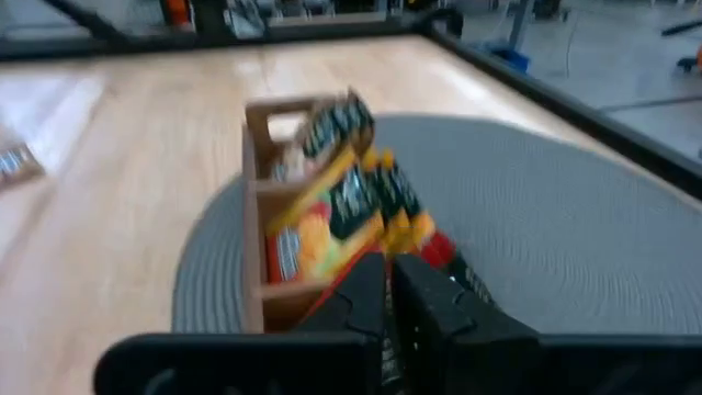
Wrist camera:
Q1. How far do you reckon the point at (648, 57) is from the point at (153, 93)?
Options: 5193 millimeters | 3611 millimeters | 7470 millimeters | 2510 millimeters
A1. 3611 millimeters

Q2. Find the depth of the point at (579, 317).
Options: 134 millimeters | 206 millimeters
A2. 206 millimeters

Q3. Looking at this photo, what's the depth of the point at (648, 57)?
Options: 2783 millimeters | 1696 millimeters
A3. 2783 millimeters

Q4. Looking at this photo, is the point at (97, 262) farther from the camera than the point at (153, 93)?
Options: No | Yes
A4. No

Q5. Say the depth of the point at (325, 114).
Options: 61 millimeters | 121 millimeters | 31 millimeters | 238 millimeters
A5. 238 millimeters

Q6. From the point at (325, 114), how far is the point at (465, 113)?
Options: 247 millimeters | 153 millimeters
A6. 247 millimeters

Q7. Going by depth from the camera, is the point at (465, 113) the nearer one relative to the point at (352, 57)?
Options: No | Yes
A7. Yes

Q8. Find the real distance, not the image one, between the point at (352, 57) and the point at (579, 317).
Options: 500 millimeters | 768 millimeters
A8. 500 millimeters

